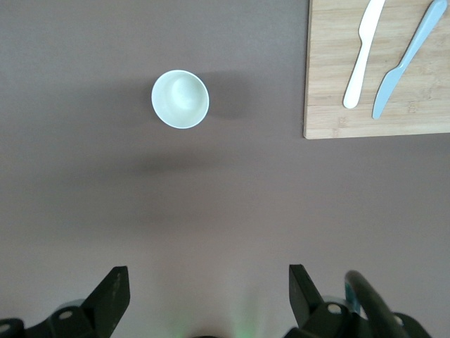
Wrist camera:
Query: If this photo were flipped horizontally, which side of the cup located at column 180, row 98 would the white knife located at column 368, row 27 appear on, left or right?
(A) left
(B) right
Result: (A) left
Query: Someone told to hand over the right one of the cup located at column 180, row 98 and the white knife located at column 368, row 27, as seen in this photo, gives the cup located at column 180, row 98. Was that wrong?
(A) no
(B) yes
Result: (B) yes
